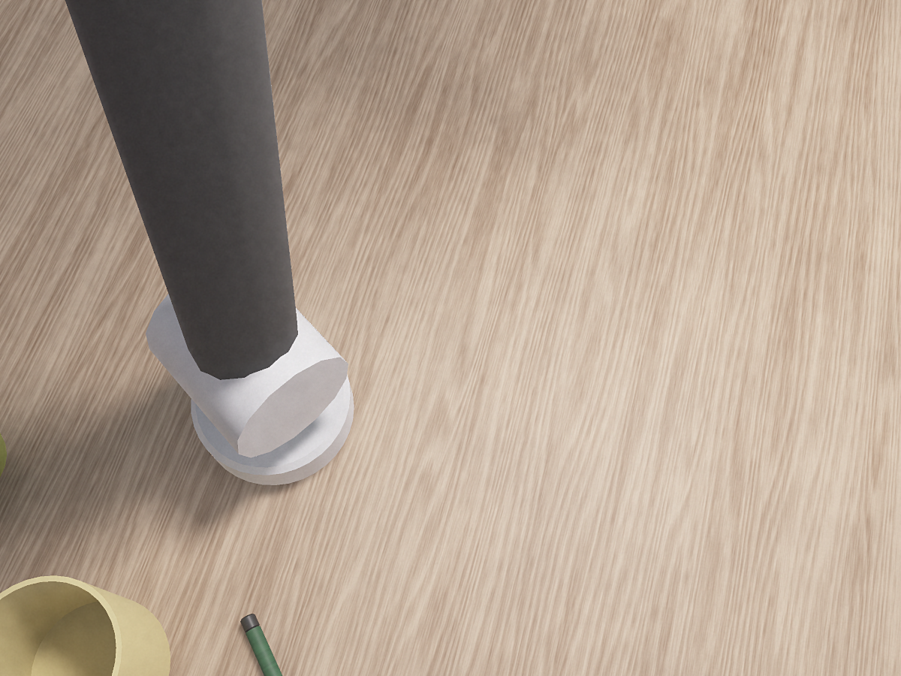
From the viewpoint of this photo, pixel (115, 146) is seventy-one centimetres away.
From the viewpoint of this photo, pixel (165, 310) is fifty centimetres away.
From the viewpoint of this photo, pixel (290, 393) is fifty centimetres away.
